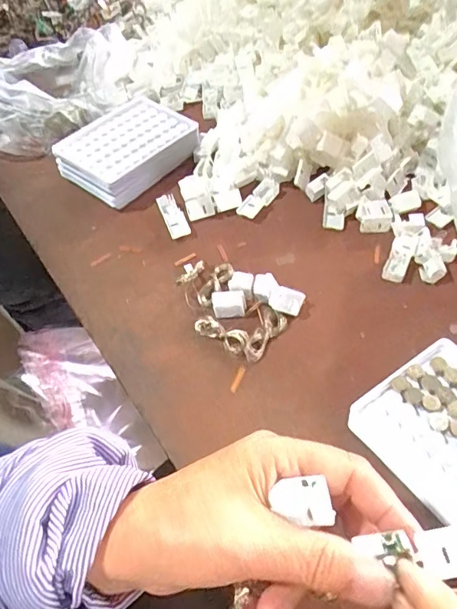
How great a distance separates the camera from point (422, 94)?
491 mm

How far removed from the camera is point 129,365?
1.249ft

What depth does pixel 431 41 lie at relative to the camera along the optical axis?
50.9 cm

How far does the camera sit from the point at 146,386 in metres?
0.37

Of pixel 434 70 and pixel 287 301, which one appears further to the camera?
pixel 434 70

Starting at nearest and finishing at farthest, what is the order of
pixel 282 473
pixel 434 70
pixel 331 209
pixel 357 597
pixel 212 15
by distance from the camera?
pixel 357 597
pixel 282 473
pixel 331 209
pixel 434 70
pixel 212 15

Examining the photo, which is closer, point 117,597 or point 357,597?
point 357,597

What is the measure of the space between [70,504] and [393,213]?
1.212ft

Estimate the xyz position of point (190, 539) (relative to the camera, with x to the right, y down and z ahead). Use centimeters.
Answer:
(-1.7, 10.5, 20.8)

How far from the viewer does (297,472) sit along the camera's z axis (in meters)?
0.22

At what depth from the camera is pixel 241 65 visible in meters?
0.58

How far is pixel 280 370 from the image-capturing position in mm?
365

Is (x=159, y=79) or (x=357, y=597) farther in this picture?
(x=159, y=79)

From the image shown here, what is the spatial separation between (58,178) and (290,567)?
0.45 meters

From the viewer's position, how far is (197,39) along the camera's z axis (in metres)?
0.61

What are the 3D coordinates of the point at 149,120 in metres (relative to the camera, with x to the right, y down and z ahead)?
(-0.089, -0.208, 0.529)

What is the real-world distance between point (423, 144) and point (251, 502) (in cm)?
43.1

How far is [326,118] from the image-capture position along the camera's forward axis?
442mm

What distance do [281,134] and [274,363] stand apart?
0.24 meters

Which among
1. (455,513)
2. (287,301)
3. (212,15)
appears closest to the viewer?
(455,513)

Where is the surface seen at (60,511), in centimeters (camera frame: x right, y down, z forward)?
(-8.1, 9.9, 22.4)

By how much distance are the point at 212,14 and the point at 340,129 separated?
0.27m

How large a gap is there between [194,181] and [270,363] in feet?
0.68
